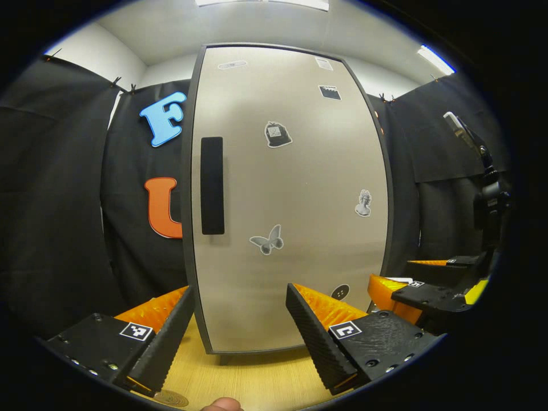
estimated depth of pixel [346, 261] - 27.9 cm
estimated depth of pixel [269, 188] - 25.1 cm
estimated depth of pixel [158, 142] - 65.1 cm
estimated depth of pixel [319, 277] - 26.8 cm
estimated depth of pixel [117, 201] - 57.7 cm
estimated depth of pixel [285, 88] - 26.6 cm
